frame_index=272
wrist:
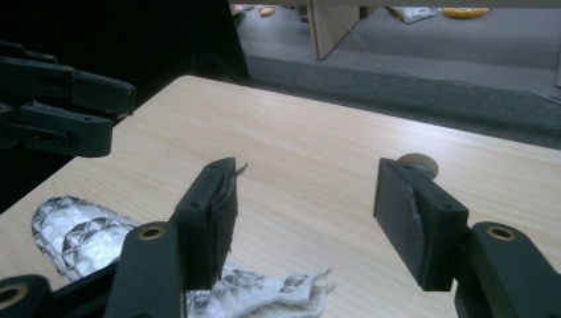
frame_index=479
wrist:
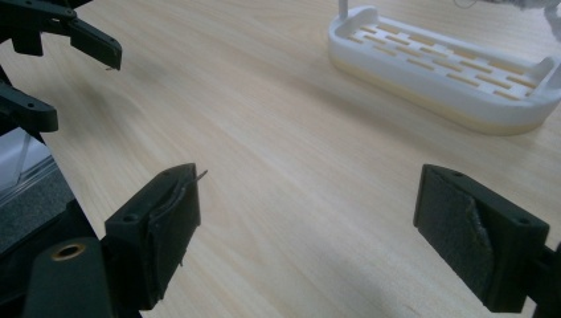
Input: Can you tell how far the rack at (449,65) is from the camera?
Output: 21.0 centimetres.
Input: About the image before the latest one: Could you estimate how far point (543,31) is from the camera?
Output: 148.4 centimetres.
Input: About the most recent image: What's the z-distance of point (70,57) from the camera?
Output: 34.0 centimetres.
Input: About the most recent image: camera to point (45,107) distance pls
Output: 18.0 centimetres.
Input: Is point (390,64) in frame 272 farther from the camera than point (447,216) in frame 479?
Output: Yes.
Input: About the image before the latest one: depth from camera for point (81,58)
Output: 105.3 centimetres.
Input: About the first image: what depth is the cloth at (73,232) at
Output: 13.9 centimetres.
